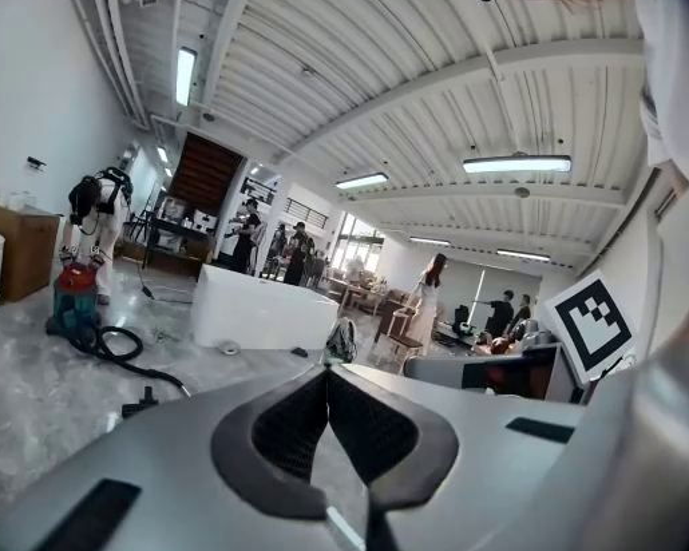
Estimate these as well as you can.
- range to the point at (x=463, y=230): 455 centimetres
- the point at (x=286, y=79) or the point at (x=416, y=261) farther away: The point at (x=416, y=261)
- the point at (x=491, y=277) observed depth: 511 centimetres
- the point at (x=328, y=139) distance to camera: 259 centimetres
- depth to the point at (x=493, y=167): 186 centimetres
